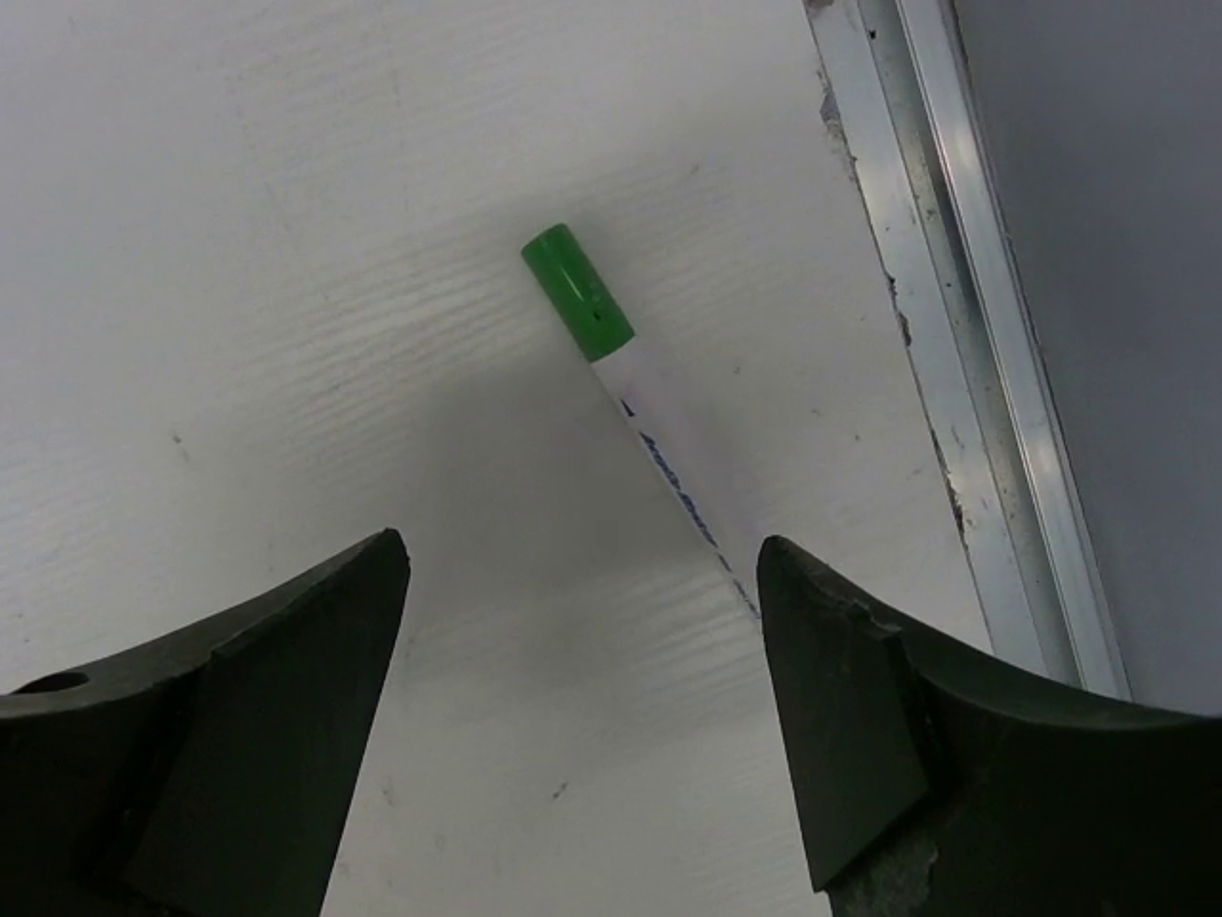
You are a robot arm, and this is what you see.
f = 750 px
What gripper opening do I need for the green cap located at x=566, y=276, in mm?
12 mm
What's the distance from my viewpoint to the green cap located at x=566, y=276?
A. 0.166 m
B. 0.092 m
A.
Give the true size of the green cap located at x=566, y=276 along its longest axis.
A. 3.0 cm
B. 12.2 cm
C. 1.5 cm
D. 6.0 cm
A.
